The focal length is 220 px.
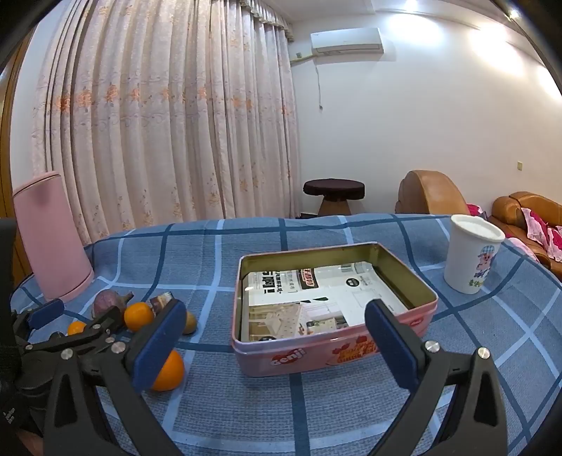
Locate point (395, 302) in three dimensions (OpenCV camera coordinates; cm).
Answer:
(15.2, 7.8, 23.1)

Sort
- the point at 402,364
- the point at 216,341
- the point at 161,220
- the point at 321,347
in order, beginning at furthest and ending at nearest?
the point at 161,220 > the point at 216,341 > the point at 321,347 > the point at 402,364

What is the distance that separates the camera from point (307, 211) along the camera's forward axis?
2.70 metres

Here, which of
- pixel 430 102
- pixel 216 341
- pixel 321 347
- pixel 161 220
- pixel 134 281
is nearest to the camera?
pixel 321 347

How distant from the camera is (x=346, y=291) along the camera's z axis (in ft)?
0.88

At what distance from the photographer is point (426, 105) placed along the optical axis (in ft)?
5.04

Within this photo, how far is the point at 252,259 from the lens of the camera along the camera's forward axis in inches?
11.28

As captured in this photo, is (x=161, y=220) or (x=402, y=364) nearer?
(x=402, y=364)

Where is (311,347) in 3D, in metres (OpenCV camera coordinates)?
(0.029, 0.084, 0.153)

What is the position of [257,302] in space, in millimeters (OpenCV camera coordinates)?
(-20, 78, 262)

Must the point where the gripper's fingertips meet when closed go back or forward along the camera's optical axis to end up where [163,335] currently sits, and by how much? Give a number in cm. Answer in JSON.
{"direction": "back", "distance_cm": 5.2}

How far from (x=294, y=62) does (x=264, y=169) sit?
1.52 metres

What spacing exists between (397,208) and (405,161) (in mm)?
613

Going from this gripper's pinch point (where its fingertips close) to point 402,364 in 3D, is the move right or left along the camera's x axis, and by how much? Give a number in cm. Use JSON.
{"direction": "right", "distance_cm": 4.9}

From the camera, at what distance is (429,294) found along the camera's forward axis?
0.582 feet

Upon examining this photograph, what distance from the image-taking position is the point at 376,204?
2.33 m

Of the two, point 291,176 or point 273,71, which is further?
point 291,176

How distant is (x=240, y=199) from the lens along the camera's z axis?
5.459ft

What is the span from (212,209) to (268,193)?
813 mm

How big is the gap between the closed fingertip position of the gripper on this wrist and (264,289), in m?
0.15

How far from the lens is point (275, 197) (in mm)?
2193

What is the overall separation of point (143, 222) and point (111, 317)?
1071 millimetres

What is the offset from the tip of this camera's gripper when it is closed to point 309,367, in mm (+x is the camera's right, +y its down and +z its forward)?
(30, 74, 34)

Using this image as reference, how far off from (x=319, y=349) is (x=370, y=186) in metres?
2.48

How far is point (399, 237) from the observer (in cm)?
32.1

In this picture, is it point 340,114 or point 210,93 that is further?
point 340,114

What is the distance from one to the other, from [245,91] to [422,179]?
1496 mm
